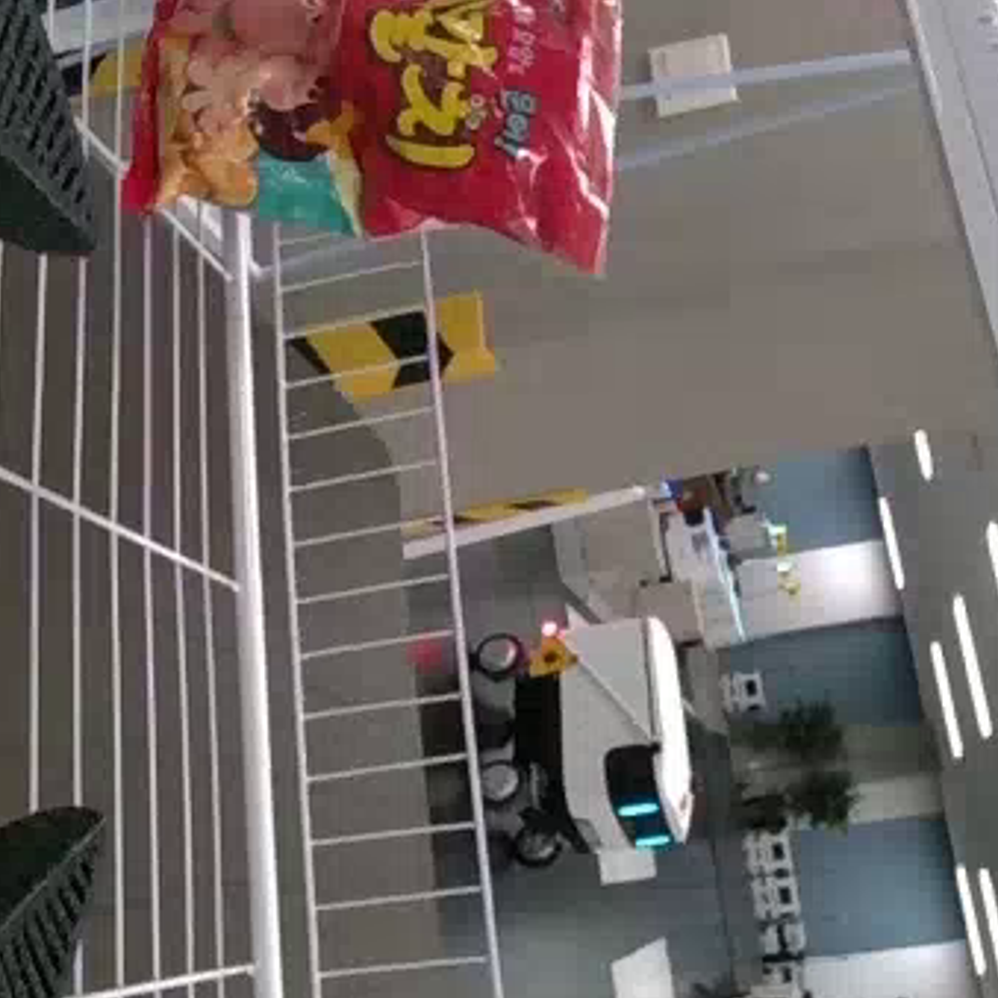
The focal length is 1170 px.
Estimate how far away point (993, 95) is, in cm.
51.7
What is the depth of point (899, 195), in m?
1.59
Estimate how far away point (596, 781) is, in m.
3.92
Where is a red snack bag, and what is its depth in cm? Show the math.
Location: (478, 69)
Edge pixels: (357, 111), (613, 111)
Size in the image = 613 − 357 = 256 px
Physical size ≈ 11.4 cm
Distance from the camera = focal length × physical size / size in the image = 1170 × 11.4 / 256 = 52.1 cm
